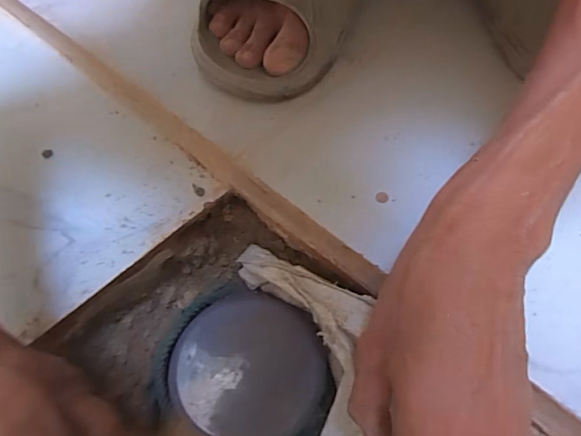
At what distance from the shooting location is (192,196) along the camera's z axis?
362 millimetres

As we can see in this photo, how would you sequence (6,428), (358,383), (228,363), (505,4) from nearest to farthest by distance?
(6,428) → (358,383) → (228,363) → (505,4)

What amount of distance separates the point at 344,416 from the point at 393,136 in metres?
0.210

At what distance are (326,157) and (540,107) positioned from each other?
16.8 centimetres

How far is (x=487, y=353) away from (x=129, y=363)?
27.5 centimetres

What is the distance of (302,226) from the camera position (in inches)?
12.65

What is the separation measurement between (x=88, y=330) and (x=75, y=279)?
0.040 metres

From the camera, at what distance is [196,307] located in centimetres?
37.4

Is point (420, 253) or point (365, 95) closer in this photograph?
point (420, 253)

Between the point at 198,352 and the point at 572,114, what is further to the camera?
the point at 198,352

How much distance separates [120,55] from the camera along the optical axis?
42.3 centimetres

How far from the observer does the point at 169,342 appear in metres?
0.350

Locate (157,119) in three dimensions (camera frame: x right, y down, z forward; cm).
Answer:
(-11.4, -8.3, 39.9)

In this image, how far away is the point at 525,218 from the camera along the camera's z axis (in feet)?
0.653

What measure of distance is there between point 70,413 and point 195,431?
127 millimetres

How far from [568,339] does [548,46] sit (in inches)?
6.33

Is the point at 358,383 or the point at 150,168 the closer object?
the point at 358,383

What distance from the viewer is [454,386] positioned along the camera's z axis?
17.7cm

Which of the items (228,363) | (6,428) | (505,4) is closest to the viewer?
(6,428)

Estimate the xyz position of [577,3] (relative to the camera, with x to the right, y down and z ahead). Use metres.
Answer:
(0.140, -0.104, 0.216)

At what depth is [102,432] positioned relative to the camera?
224 millimetres

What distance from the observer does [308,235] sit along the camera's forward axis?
0.323 metres

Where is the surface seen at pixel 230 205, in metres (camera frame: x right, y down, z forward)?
(-0.051, -0.010, 0.390)
